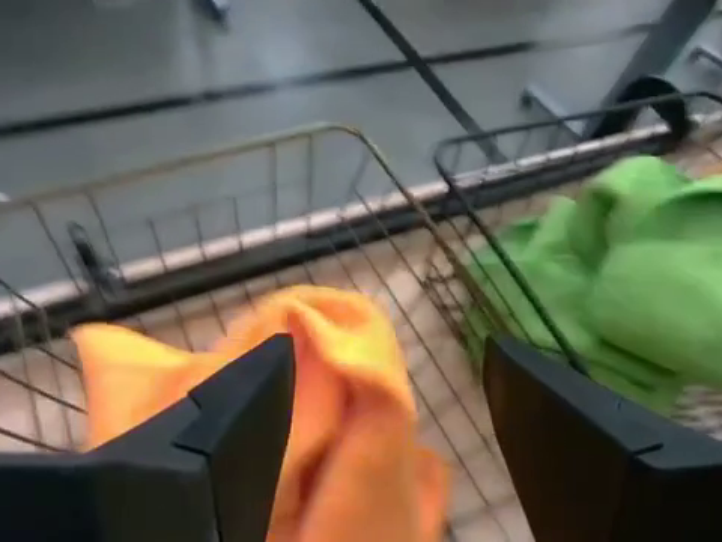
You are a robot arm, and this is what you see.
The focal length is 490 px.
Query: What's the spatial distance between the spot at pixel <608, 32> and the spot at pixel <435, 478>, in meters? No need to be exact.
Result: Estimated: 3.0 m.
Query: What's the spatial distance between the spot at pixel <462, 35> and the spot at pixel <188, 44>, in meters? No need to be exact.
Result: Estimated: 1.3 m.
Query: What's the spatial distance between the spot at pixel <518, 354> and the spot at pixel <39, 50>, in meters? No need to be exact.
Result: Estimated: 2.2 m.
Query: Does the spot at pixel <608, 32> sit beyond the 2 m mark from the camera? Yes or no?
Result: Yes.
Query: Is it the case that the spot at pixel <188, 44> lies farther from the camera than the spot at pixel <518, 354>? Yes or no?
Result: Yes.
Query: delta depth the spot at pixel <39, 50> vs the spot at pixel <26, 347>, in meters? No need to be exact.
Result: Roughly 1.5 m farther from the camera.
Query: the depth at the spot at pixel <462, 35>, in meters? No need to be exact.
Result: Approximately 2.4 m.
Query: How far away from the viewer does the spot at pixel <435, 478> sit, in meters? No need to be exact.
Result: 0.3 m.
